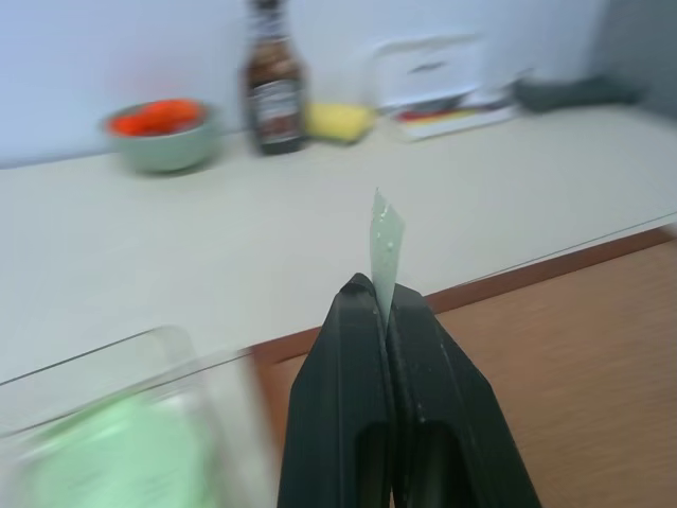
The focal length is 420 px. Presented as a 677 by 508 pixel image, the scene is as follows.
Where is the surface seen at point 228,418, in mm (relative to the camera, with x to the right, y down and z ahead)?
(-63, 95, 239)

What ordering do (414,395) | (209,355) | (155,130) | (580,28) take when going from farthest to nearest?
(580,28) > (155,130) > (209,355) > (414,395)

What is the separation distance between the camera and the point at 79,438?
216mm

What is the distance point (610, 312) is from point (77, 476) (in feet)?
1.111

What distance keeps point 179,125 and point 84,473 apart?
15.78 inches

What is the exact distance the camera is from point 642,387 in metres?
0.243

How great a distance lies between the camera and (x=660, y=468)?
8.14 inches

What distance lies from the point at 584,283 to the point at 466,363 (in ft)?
0.980

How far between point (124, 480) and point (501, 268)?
29.7 centimetres

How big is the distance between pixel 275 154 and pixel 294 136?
0.033m

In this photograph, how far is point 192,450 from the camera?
0.204 m

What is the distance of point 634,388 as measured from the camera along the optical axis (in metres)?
0.243

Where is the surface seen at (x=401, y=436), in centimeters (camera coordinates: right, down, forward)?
(0.9, 2.7, 6.1)

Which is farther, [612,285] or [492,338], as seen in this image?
[612,285]

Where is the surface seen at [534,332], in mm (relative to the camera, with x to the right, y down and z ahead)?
(131, 53, 279)

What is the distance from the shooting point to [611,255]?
13.40 inches

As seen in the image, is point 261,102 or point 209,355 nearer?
point 209,355

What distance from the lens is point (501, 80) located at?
29.64 inches

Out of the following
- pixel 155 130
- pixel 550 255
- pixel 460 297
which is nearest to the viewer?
pixel 460 297

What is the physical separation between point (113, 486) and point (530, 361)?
24.0cm

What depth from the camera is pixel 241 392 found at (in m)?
0.252

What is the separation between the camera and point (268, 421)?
23.3cm

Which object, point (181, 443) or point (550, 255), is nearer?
point (181, 443)
